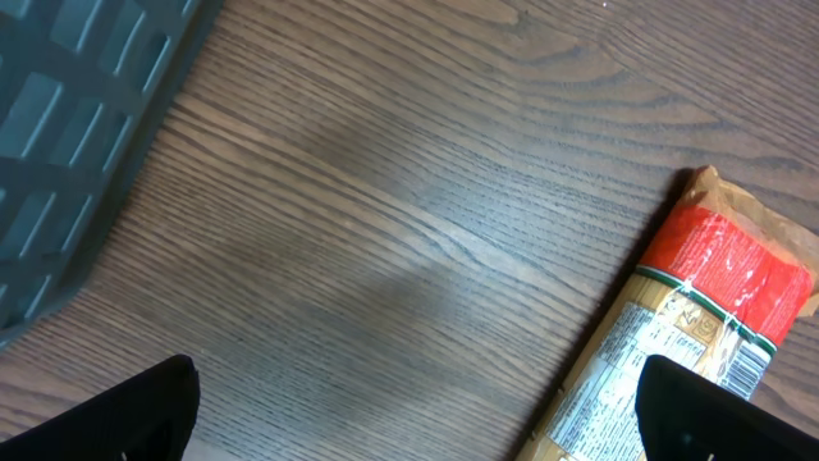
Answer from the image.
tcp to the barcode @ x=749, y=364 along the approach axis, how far Around 86 millimetres to go.
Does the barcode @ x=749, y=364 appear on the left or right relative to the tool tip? The answer is right.
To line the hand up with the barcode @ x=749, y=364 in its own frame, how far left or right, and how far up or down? You'd move 171 millimetres right and 79 millimetres down.
